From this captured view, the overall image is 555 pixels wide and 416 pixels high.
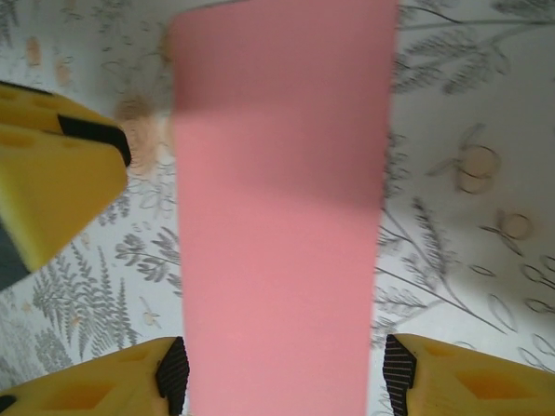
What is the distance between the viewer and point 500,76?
0.309 ft

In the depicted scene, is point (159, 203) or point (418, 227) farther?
point (159, 203)

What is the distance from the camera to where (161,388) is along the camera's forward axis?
0.076 meters

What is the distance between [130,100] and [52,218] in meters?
0.105

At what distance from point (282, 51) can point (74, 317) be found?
0.826ft

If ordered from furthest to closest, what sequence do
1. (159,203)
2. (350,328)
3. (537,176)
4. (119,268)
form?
(119,268), (159,203), (350,328), (537,176)

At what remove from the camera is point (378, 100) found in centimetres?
11.4

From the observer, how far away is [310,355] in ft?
0.481

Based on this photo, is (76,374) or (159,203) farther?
(159,203)

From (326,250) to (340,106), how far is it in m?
0.051

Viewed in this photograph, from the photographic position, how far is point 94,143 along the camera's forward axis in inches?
4.48

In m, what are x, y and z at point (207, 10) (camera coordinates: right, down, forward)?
(-0.029, -0.080, 0.148)

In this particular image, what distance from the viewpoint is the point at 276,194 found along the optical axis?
0.143 meters

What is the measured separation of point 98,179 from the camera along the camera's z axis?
0.369 ft

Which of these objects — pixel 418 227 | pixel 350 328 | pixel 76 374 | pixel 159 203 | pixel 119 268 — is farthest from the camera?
pixel 119 268

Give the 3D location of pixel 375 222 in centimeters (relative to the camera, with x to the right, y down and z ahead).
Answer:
(3.3, 0.5, 12.1)

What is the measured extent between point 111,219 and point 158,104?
8.3cm

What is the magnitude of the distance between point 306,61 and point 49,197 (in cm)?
9.1

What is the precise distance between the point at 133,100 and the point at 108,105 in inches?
0.94

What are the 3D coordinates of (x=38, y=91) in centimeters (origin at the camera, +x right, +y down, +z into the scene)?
(-9.0, -4.4, 13.7)

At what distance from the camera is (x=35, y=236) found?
3.87 inches

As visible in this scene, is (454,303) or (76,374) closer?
(76,374)

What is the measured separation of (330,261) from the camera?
134mm
